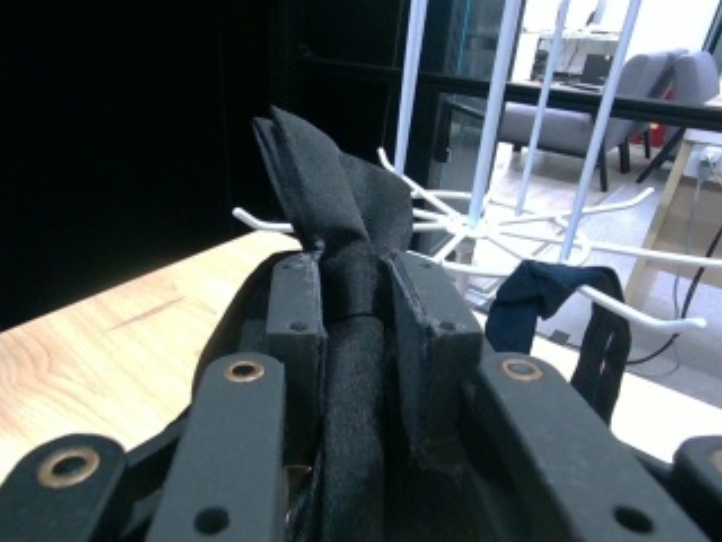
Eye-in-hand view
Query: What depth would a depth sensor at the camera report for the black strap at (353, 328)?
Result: Approximately 0.097 metres
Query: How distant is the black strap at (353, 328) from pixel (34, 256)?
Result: Approximately 1.211 metres
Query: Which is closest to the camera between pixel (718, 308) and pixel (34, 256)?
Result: Pixel (34, 256)
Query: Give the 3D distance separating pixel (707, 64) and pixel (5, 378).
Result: Approximately 3.505 metres
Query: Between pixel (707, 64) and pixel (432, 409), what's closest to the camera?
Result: Pixel (432, 409)
